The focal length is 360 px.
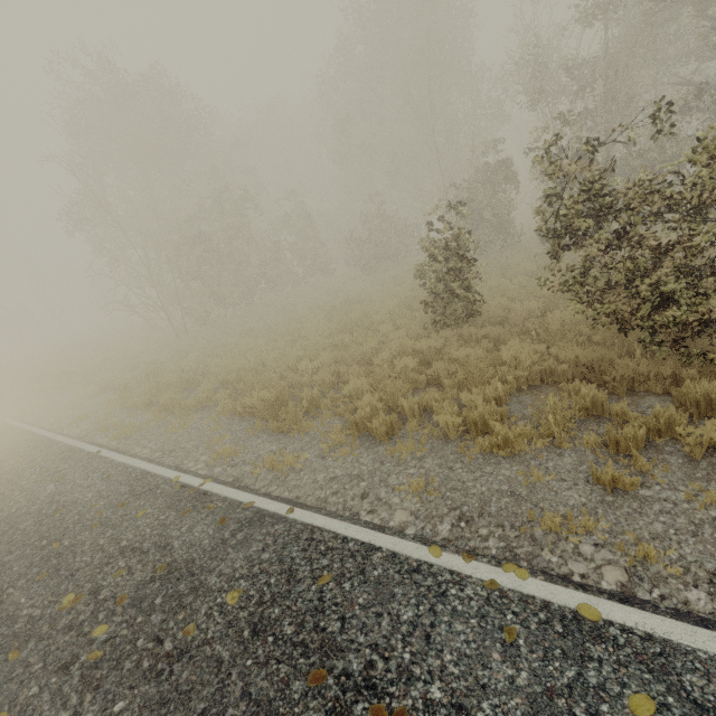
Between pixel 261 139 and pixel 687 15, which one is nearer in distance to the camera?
pixel 687 15

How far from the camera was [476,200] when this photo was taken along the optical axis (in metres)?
17.2

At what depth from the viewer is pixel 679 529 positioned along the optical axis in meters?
3.21

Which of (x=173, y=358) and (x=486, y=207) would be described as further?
(x=486, y=207)

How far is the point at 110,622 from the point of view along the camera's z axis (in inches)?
139

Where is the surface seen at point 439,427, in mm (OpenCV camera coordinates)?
(1160, 1000, 5121)

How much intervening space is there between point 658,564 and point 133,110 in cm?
2801

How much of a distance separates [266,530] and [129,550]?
1.81 m

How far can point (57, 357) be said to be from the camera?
23266 millimetres

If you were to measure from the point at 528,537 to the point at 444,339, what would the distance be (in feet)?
18.0

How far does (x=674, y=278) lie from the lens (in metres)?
4.55

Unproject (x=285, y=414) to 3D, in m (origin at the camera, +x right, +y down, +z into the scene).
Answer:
(-1.45, 1.14, 7.20)

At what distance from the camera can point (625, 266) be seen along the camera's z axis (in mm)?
4770

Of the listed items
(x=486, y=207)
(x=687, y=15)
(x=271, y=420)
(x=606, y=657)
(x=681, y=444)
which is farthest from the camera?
(x=486, y=207)

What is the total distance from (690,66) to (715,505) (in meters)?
30.6

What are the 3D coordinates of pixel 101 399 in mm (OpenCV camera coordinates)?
(-8713, 1424, 12148)

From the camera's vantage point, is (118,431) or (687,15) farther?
(687,15)

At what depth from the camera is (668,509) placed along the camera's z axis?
11.2 ft

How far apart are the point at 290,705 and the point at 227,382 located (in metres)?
8.40

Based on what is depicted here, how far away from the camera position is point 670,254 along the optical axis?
15.3 ft

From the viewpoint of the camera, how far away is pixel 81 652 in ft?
10.8

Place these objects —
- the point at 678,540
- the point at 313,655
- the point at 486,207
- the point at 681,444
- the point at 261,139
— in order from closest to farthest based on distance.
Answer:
1. the point at 313,655
2. the point at 678,540
3. the point at 681,444
4. the point at 486,207
5. the point at 261,139
